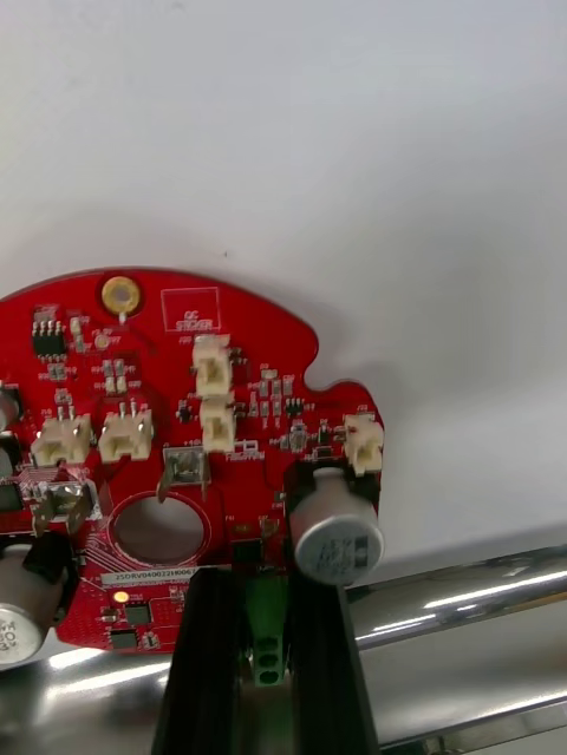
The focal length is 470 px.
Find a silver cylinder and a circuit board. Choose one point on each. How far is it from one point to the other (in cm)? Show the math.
Silver cylinder: pixel (331, 533), depth: about 8.4 cm
Circuit board: pixel (156, 431), depth: about 9.0 cm
Difference in the image plane: about 3.8 cm
Depth difference = 9.0 - 8.4 = 0.6 cm
Straight-line distance = sqrt(difference in the image plane^2 + depth difference^2) = sqrt(3.8^2 + 0.6^2) = 3.8 cm
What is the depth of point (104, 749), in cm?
11.0
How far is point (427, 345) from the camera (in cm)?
10.4
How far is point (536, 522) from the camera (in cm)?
12.9
